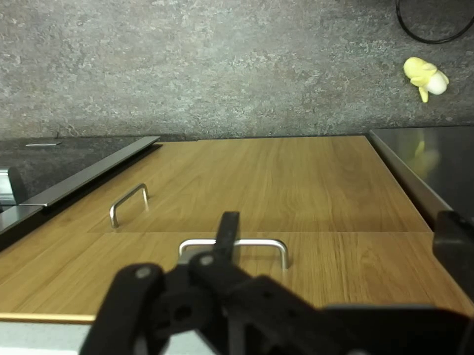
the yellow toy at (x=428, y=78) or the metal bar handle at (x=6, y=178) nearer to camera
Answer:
metal bar handle
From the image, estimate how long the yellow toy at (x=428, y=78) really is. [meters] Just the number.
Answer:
0.114
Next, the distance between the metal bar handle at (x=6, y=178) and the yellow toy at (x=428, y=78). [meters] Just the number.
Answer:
0.930
